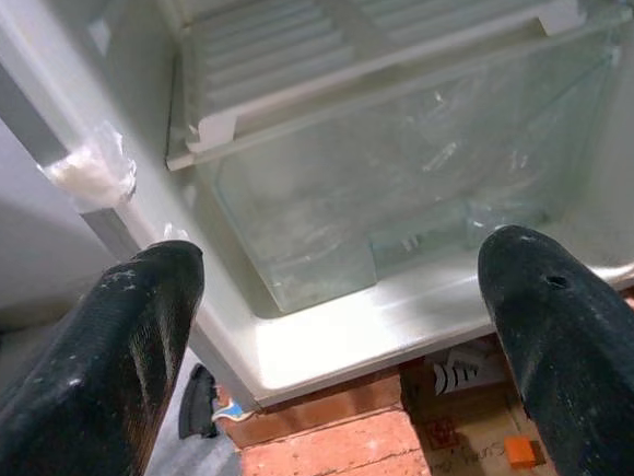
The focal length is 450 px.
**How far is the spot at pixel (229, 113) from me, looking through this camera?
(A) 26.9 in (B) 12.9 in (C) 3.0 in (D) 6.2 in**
B

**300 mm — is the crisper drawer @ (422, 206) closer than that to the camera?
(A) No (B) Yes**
A

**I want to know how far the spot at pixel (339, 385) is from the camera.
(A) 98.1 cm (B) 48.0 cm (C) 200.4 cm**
B

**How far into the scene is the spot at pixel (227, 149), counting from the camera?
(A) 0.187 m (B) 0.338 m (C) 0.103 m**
B

